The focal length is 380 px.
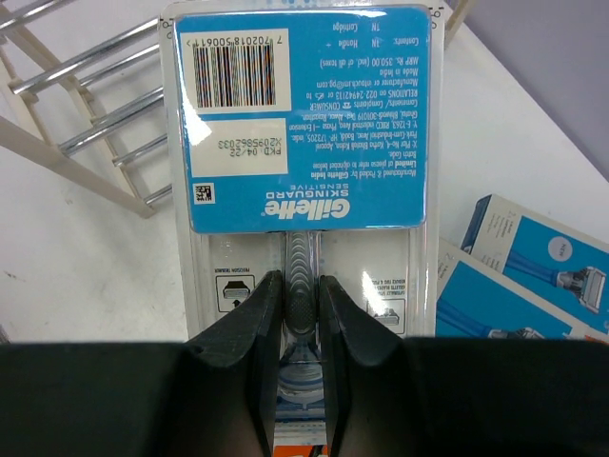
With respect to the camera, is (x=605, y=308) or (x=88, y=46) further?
(x=88, y=46)

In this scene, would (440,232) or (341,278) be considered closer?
(341,278)

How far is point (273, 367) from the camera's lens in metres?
0.095

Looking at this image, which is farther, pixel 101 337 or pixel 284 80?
pixel 101 337

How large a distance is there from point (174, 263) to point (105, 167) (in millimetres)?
151

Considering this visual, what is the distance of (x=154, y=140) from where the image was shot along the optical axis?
1.525 ft

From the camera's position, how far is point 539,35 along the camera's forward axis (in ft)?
1.445

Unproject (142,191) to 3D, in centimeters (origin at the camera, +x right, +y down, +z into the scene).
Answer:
(-19.7, -4.4, 45.8)

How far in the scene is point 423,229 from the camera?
0.147m

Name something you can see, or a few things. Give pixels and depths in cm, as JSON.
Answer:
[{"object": "Gillette blister pack", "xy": [302, 123], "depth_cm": 12.1}]

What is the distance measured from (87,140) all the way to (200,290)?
0.646 feet

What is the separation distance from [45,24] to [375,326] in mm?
612

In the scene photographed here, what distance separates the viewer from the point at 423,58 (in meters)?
0.117

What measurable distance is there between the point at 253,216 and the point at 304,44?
5.7 centimetres

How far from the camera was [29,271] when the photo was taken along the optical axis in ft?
1.433

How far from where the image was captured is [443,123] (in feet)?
1.596

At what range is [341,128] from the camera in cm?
12.1

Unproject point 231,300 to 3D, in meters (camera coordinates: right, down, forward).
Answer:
(-0.029, 0.030, 0.156)
